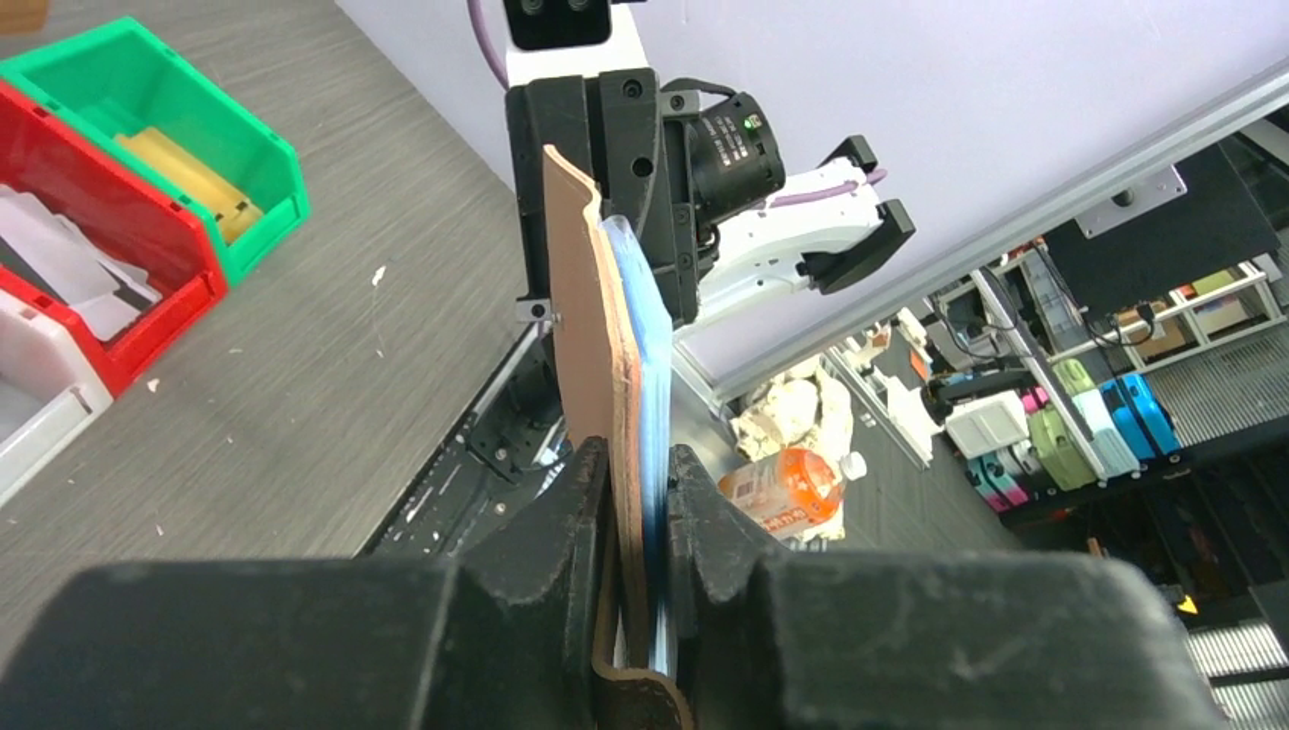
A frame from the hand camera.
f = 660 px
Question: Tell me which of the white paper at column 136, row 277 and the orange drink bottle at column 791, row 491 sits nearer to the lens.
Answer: white paper

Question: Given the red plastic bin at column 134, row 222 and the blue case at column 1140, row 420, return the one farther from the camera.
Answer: blue case

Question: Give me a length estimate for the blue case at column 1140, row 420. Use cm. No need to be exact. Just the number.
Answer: 54

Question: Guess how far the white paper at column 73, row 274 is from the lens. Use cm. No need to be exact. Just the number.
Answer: 45

